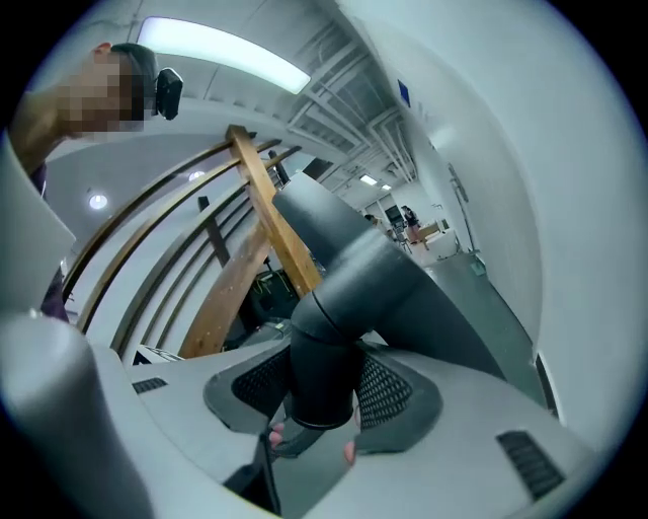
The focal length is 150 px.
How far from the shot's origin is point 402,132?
196.5 centimetres

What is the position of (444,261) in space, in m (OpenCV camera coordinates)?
(2.016, -0.042, 2.158)

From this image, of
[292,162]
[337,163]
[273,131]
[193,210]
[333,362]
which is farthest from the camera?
[292,162]

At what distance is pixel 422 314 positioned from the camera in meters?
0.07

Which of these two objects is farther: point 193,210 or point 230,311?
point 193,210

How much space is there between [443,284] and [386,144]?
8.315 feet

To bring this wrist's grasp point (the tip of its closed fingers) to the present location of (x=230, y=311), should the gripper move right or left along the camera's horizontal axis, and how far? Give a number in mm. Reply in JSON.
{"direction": "left", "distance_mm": 507}

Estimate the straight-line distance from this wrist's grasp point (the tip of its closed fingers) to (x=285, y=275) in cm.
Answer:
146.4

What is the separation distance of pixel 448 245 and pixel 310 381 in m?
3.72

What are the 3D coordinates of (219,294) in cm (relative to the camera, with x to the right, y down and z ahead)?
(-57.3, 16.9, 73.1)

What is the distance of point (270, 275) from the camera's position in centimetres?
141.8

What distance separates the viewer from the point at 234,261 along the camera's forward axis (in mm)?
853

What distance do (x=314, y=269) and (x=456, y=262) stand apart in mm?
2180

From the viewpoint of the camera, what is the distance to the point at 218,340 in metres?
0.65

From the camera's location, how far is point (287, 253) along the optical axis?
101.1 centimetres

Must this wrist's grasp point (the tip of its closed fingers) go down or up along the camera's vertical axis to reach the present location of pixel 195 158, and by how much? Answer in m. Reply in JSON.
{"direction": "up", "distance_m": 0.748}

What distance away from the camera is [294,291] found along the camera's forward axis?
1.53m

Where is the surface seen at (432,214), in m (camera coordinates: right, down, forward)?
(3.556, -1.607, 4.251)

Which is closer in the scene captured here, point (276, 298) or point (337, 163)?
point (276, 298)

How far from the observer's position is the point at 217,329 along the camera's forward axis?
2.176ft

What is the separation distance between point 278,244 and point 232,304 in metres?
0.49

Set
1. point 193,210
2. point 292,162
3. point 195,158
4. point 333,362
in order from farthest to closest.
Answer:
point 292,162 → point 193,210 → point 195,158 → point 333,362

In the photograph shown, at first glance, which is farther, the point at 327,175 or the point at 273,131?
the point at 327,175

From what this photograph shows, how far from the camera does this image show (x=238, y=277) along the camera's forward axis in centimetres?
83.8

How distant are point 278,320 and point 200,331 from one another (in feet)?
1.44

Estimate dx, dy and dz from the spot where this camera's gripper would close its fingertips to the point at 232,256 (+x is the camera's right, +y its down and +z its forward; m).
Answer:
(-0.555, -0.093, 0.748)

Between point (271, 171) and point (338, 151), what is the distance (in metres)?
1.77
